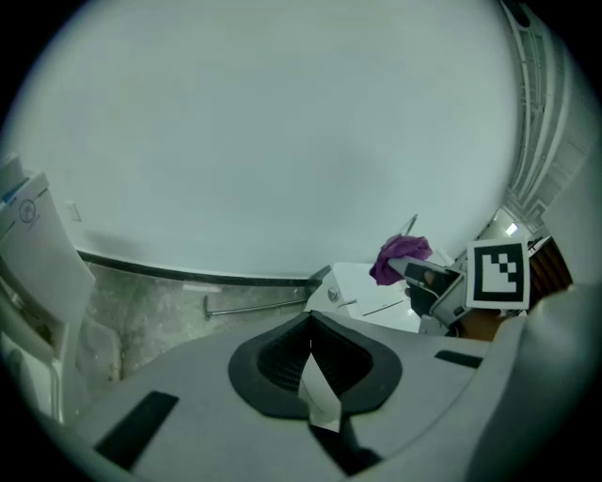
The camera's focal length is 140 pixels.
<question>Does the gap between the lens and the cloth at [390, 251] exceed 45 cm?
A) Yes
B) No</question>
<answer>B)</answer>
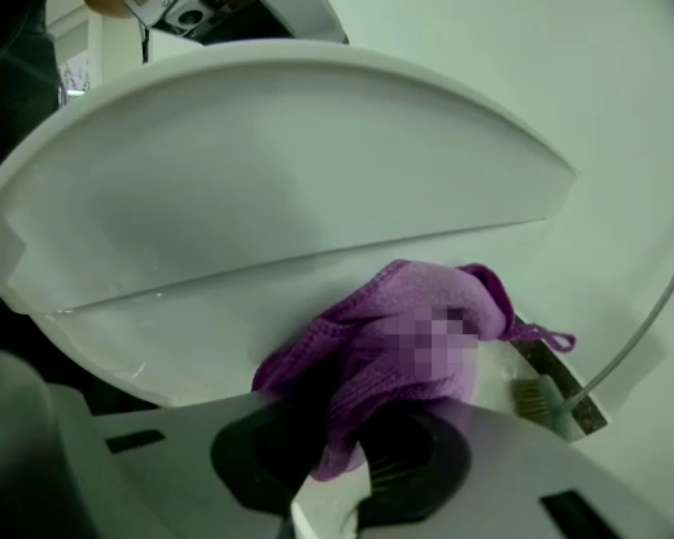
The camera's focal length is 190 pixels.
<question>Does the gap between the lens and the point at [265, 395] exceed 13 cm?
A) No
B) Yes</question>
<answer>A)</answer>
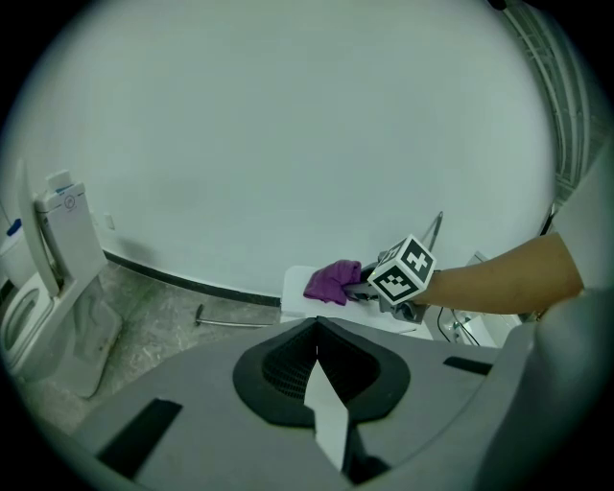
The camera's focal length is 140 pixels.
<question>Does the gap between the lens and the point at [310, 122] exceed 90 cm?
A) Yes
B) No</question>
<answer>B)</answer>
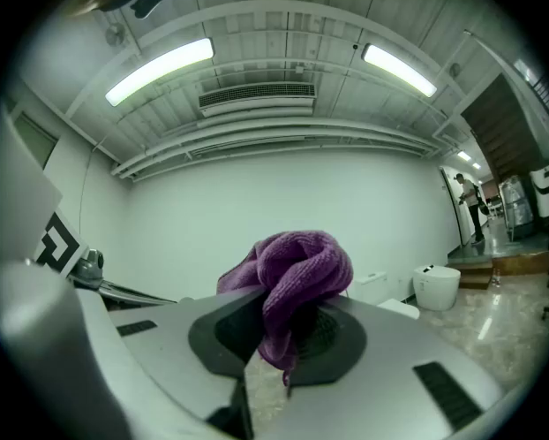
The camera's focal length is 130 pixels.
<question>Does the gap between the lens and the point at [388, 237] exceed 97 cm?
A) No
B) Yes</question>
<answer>B)</answer>
